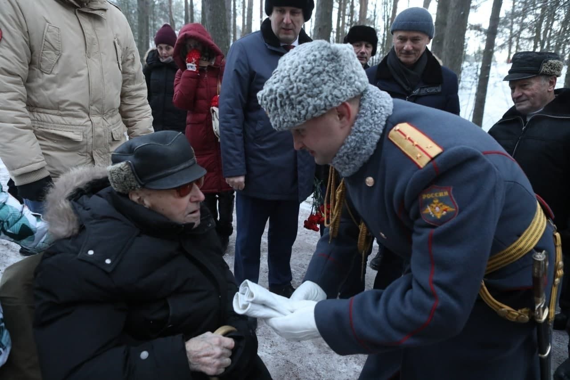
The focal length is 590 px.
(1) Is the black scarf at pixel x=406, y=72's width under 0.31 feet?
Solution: No
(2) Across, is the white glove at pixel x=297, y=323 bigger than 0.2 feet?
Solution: Yes
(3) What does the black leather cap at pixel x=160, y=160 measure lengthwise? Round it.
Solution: 1 foot
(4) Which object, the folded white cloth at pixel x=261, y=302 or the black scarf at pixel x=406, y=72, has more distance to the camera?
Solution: The black scarf
